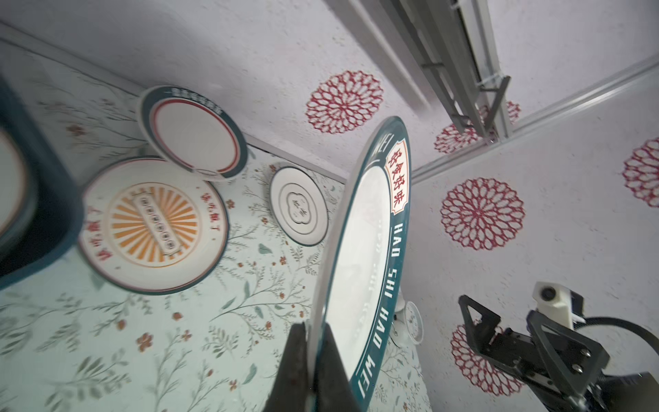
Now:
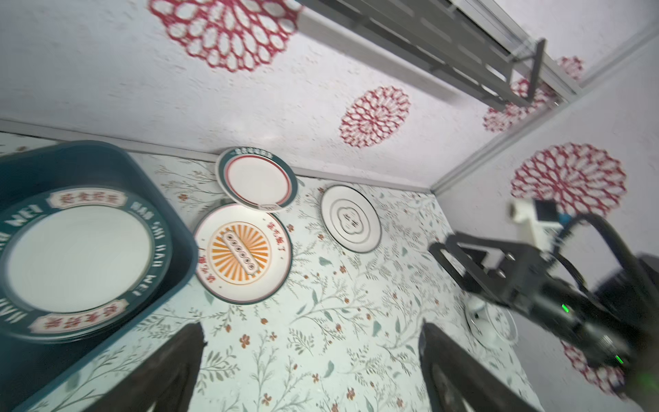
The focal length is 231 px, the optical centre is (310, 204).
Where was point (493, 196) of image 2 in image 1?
[426, 210]
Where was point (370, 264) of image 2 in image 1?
[311, 258]
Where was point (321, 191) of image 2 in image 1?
[273, 169]
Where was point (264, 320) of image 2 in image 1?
[177, 315]
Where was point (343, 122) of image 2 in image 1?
[312, 97]
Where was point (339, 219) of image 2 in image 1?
[288, 204]
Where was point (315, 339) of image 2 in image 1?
[239, 339]
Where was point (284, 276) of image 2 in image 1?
[213, 262]
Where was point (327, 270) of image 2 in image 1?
[265, 259]
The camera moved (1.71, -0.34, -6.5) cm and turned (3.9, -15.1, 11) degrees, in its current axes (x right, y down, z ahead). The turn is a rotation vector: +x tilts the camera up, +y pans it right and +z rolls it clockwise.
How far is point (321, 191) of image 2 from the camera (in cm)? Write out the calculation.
In image 1: (273, 169)
Lens distortion: small
With the camera's turn undone = (273, 169) rotated by (-3.9, 15.1, -11) degrees = (330, 187)
Shift in x = 330 − 321 = 9 px, too small to triangulate
Depth by eye ≈ 59.5 cm
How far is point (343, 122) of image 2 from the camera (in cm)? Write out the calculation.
In image 1: (312, 97)
Lens distortion: small, but non-square pixels can throw off triangulation
Depth by eye ≈ 54.3 cm
